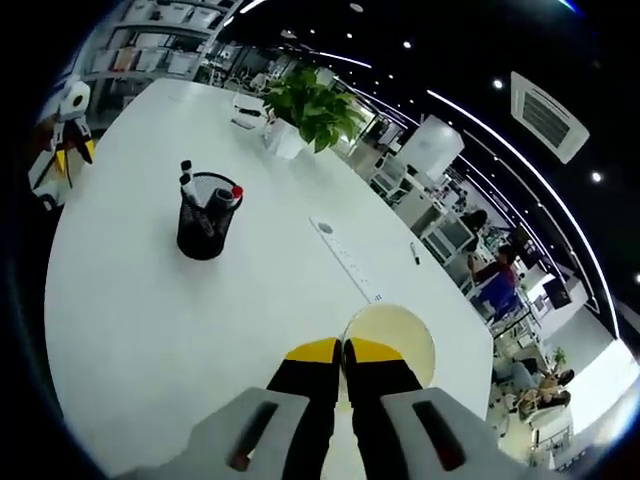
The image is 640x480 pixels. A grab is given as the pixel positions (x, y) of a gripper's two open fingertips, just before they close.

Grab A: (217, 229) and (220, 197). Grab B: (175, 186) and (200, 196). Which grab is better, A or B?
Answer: A

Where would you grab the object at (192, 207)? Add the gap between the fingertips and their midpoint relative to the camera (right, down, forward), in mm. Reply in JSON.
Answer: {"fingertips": [[203, 190], [241, 227]], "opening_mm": 76, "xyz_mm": [-135, -44, 219]}

